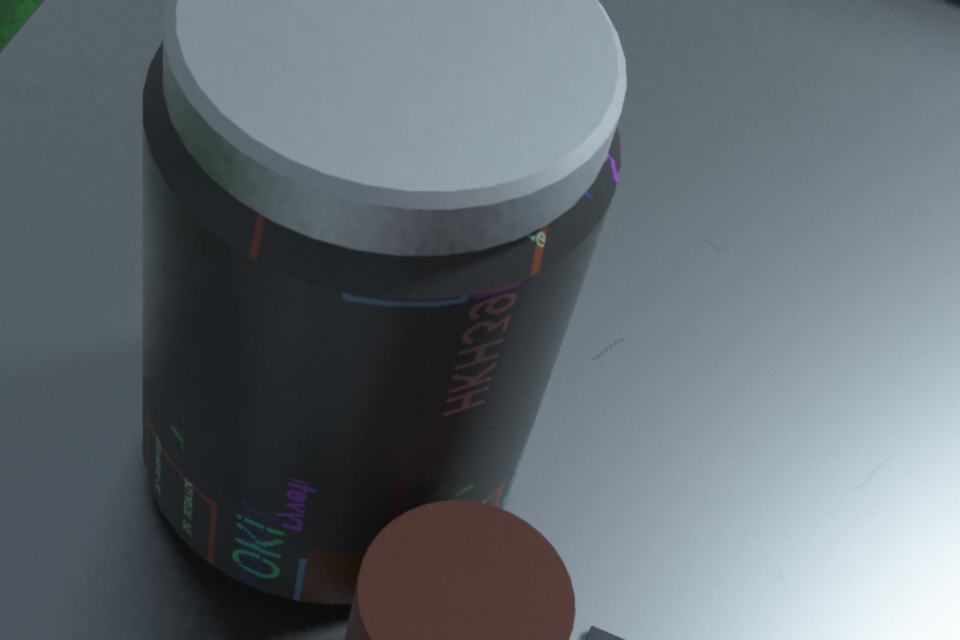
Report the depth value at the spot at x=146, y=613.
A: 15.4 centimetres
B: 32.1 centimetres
B: 32.1 centimetres
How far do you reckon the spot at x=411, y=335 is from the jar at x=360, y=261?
1.7 centimetres
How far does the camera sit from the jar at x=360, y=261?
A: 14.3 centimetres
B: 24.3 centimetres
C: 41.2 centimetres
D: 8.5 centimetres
B: 24.3 centimetres
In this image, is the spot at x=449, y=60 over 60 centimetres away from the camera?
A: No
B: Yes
A: No
